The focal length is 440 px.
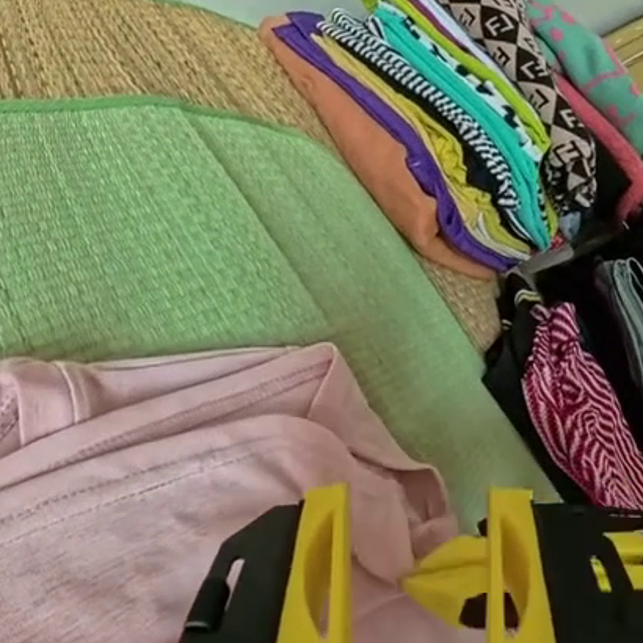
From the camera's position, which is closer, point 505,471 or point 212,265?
point 212,265

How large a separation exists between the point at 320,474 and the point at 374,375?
103 millimetres

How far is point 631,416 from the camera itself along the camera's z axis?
0.677 meters

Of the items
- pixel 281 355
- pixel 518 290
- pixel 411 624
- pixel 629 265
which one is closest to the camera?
pixel 411 624

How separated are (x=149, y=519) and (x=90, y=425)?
0.137ft

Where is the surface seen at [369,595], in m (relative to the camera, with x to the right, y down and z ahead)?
(0.019, 0.123, 0.174)

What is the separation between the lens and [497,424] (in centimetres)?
38.2

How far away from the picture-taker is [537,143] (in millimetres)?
415

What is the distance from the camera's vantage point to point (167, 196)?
27.5 cm

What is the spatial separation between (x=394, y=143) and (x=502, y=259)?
22.8 cm

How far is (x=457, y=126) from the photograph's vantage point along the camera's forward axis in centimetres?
43.9

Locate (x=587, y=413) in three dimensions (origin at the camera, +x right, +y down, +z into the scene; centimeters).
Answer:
(30.5, 8.7, 44.6)

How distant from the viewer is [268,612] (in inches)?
2.83

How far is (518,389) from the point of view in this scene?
0.410 meters

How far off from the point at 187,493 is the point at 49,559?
0.195 ft

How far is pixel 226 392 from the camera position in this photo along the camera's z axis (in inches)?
8.07

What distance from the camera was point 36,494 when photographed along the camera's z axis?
131 mm

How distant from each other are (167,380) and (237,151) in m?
0.232

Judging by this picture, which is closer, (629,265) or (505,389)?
(505,389)

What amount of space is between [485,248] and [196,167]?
0.337 meters

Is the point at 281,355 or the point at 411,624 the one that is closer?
the point at 411,624

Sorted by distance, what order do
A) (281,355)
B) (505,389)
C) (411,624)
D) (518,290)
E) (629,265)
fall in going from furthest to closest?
(629,265)
(518,290)
(505,389)
(281,355)
(411,624)

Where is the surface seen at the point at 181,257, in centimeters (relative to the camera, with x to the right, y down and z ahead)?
(-7.7, -3.9, 25.2)
